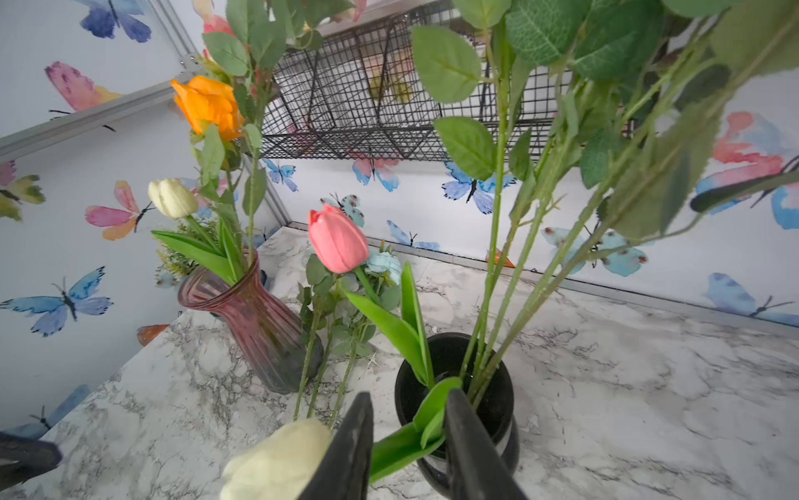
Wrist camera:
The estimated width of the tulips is thirty-three millimetres.
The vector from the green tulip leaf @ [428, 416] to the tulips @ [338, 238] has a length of one hundred thirteen millimetres.
